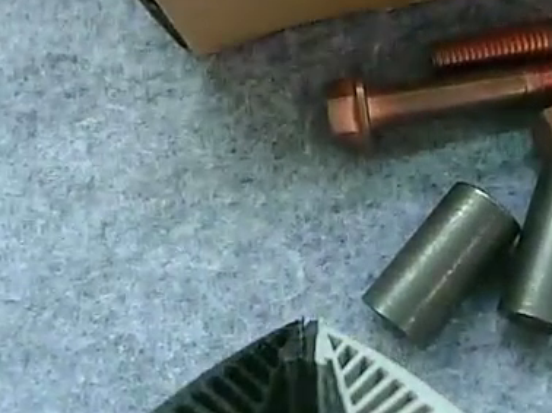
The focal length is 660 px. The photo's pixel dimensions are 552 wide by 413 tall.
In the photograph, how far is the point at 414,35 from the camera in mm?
162

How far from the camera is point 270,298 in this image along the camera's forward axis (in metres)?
0.15

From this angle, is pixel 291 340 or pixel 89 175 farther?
pixel 89 175

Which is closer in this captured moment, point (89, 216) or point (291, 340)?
point (291, 340)

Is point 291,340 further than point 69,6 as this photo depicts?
No

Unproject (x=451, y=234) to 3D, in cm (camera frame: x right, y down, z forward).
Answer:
(3.6, 0.6, 13.3)

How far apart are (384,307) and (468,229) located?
23mm

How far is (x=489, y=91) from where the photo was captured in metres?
0.15

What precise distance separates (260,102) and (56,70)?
5.7 cm

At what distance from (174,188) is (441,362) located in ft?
0.25

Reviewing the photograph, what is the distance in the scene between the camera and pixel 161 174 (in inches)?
6.61

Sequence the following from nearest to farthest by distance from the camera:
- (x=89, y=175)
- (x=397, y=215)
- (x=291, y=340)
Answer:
(x=291, y=340), (x=397, y=215), (x=89, y=175)

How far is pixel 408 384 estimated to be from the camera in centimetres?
9.7

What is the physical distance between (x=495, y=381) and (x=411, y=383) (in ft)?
0.16

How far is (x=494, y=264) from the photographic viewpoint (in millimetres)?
136

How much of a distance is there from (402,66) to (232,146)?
4.6cm

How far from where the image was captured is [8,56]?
18.8cm

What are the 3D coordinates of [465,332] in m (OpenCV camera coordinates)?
(0.042, 0.028, 0.141)

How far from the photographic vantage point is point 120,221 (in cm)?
16.7

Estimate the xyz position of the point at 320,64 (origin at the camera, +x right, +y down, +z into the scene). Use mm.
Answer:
(11, -35, 166)

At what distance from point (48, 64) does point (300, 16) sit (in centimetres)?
7.2

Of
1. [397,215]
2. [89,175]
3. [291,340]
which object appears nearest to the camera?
[291,340]

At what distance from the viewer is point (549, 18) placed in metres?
0.15
